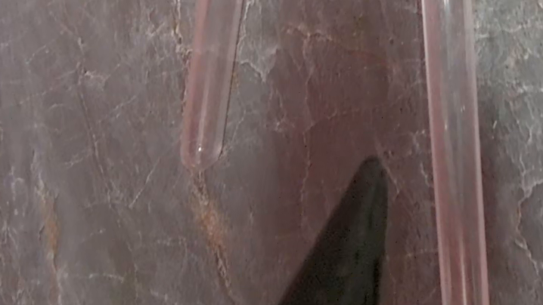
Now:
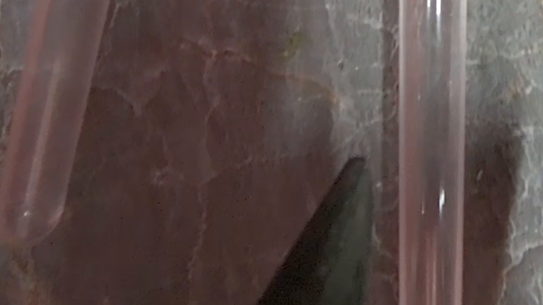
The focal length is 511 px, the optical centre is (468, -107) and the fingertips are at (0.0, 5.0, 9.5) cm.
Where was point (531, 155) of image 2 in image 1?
[532, 108]
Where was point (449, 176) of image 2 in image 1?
[467, 139]
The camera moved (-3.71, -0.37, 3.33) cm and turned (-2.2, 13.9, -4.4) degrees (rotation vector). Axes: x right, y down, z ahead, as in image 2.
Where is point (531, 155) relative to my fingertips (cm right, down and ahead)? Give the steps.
Match in image 1: (532, 108)
Lens distortion: small
Corrected for the turn = (532, 108) rotated by (2.2, -13.9, 4.4) degrees = (392, 85)
Shift in x = 392 - 531 = -139 px
Pixels from centre = 392 - 468 = -76 px
Depth = (focal length * move right - pixels from centre * move ahead) / shift = (511 * (-3.71) - (-76) * 3.33) / (-139) = (-1895.81 - (-253.08)) / (-139) = -1642.73 / (-139) = 11.8 cm
Right of the camera ~ 1.5 cm
Down from the camera ~ 5.7 cm
Offset = (right, down, depth) - fingertips = (1.5, 5.7, 11.8) - (0.0, 5.0, 9.5) = (1.5, 0.7, 2.3) cm
Between the fingers? no
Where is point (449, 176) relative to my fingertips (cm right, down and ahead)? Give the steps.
Match in image 1: (467, 139)
Lens distortion: small
Corrected for the turn = (467, 139) rotated by (2.2, -13.9, 4.4) degrees = (323, 118)
Shift in x = 323 - 449 = -126 px
Pixels from centre = 323 - 468 = -145 px
Depth = (focal length * move right - pixels from centre * move ahead) / shift = (511 * (-3.71) - (-145) * 3.33) / (-126) = (-1895.81 - (-482.85)) / (-126) = -1412.96 / (-126) = 11.2 cm
Right of the camera ~ -0.4 cm
Down from the camera ~ 5.8 cm
Offset = (right, down, depth) - fingertips = (-0.4, 5.8, 11.2) - (0.0, 5.0, 9.5) = (-0.4, 0.8, 1.7) cm
Between the fingers? maybe
